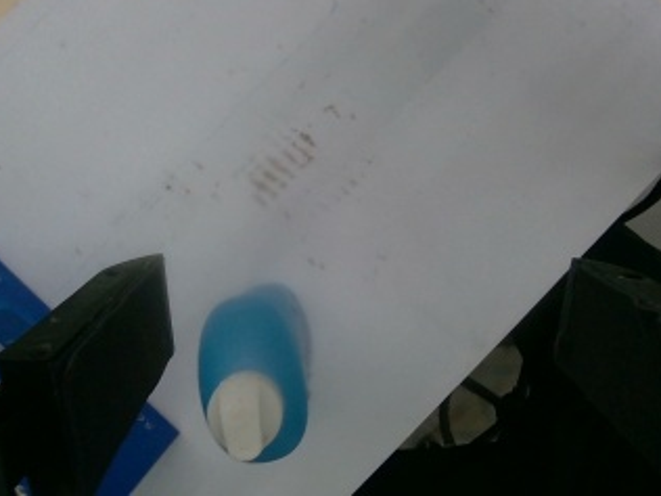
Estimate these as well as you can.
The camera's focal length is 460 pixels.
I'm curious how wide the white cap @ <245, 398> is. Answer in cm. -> It's about 3.2 centimeters across.
